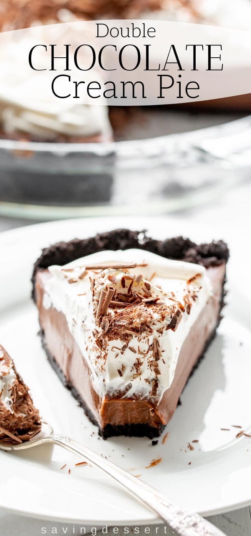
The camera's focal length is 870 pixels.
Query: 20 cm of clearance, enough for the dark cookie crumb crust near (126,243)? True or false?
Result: true
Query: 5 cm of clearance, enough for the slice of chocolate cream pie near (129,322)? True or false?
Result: false
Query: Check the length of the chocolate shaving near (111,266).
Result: Around 2.2 cm long.
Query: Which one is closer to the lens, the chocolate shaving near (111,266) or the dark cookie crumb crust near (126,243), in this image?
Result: The chocolate shaving is nearer the lens.
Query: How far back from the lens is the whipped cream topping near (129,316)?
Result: The whipped cream topping near (129,316) sits about 35.4 cm away.
